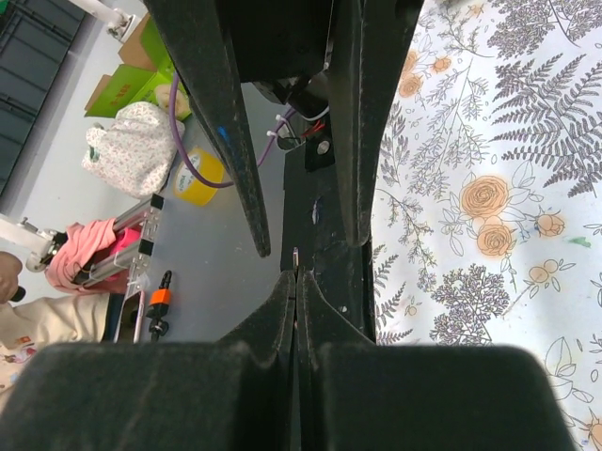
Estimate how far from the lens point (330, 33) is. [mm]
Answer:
141 mm.
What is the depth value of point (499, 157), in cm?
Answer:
31.9 cm.
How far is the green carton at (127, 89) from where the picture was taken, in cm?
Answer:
80.2 cm.
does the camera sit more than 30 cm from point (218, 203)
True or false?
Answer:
True.
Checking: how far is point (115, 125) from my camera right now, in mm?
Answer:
773 mm.
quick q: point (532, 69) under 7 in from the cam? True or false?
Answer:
False.
